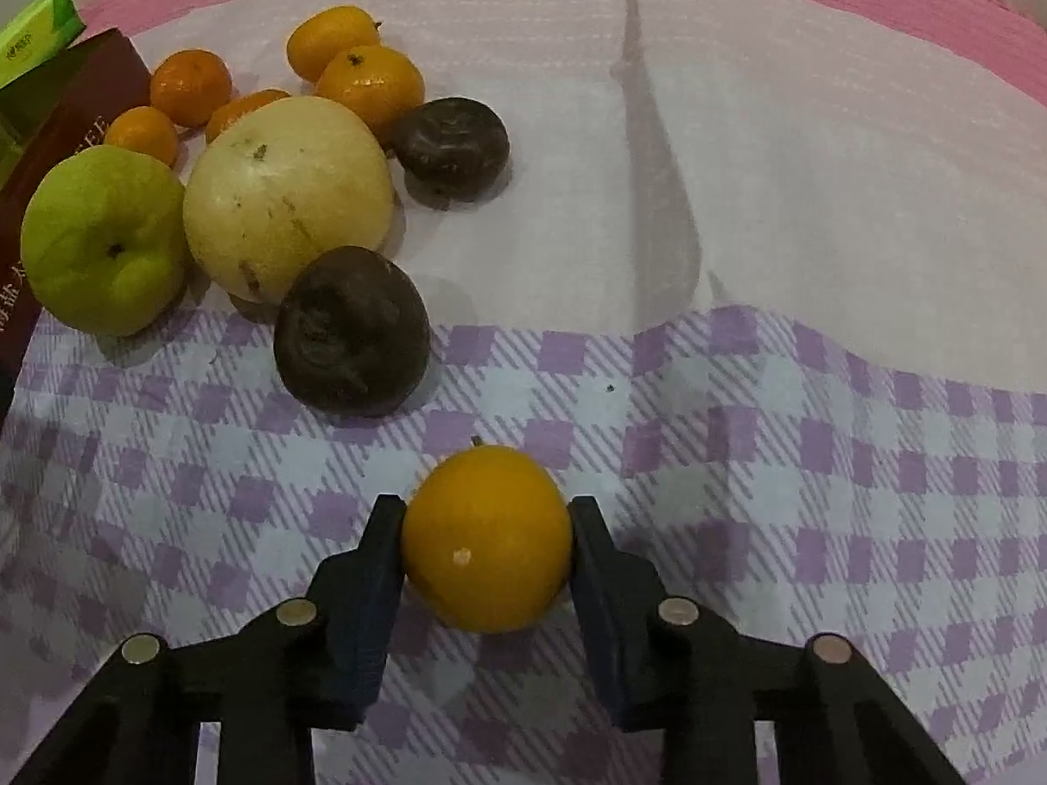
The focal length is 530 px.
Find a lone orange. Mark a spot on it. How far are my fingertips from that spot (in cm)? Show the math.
Where the fingertips would meet: pixel (487, 520), depth ≈ 12.9 cm
Lone orange: pixel (485, 538), depth ≈ 9.5 cm
Forward = object depth - fingertip depth = 9.5 - 12.9 = -3.4 cm
Right of the fingertips ≈ -0.1 cm
Down from the fingertips ≈ -0.6 cm
Total distance = √(forward² + right² + down²) = √((-3.4)² + (-0.1)² + (-0.6)²) = 3.5 cm
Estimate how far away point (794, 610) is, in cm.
9.3
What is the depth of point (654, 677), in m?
0.066
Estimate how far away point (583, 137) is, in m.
0.168
